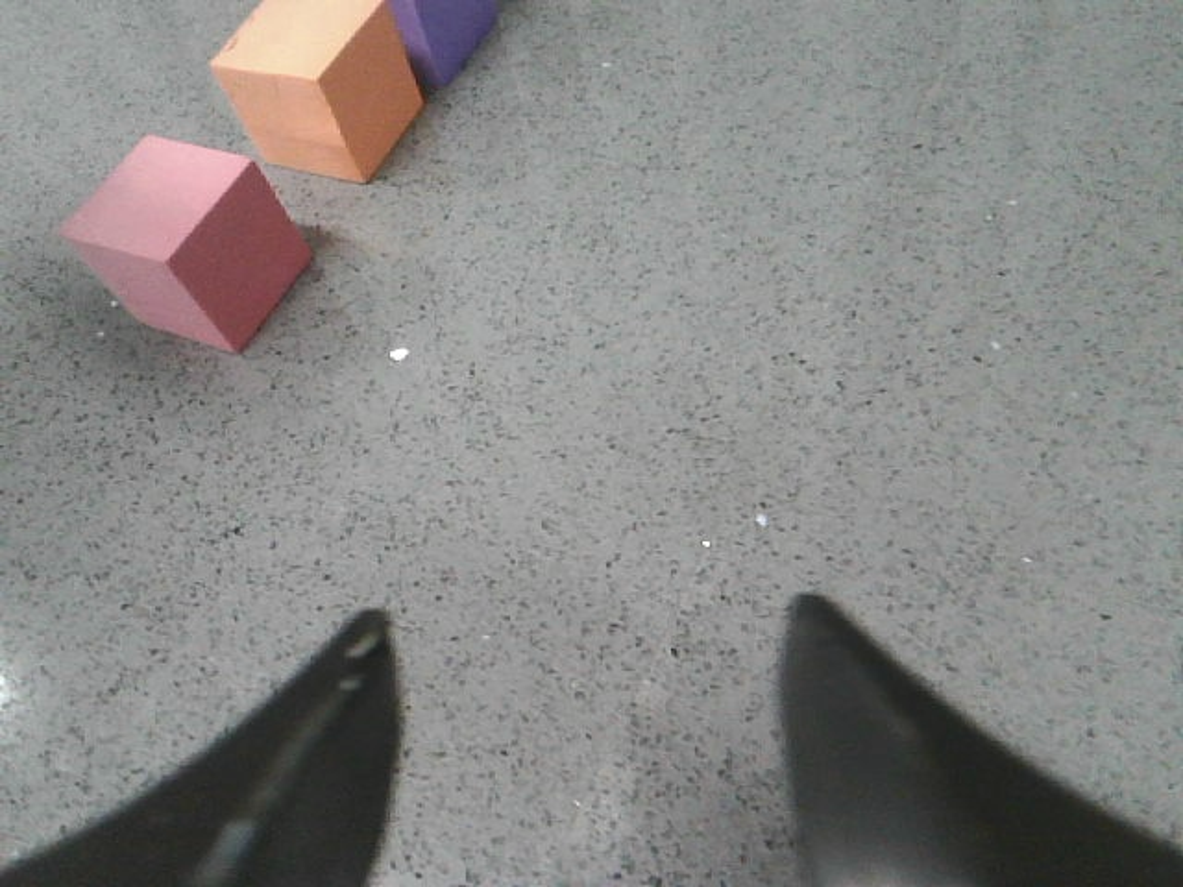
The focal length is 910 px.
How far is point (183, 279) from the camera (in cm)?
35.8
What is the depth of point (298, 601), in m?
0.33
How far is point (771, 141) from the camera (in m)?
0.42
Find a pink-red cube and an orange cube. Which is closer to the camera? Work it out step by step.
Pink-red cube: pixel (187, 231), depth ≈ 35.5 cm
Orange cube: pixel (315, 74), depth ≈ 39.5 cm
Comparison: 35.5 < 39.5
Answer: pink-red cube
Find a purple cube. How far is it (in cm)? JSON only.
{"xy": [437, 45], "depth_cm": 45.6}
